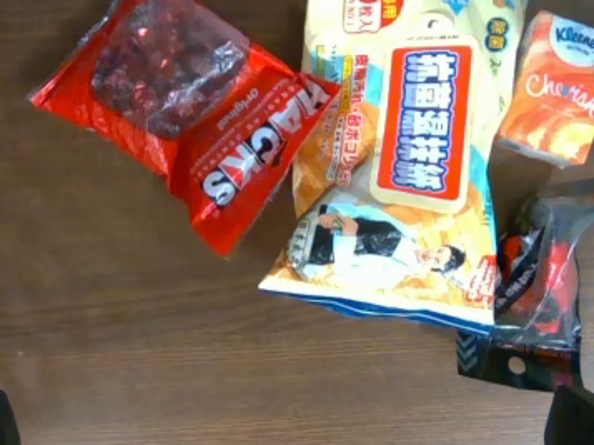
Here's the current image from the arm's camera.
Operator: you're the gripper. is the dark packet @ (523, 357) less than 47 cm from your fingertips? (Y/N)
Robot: Y
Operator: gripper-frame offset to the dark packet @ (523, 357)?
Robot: 14.1 cm to the right, then 13.8 cm down, then 18.2 cm forward
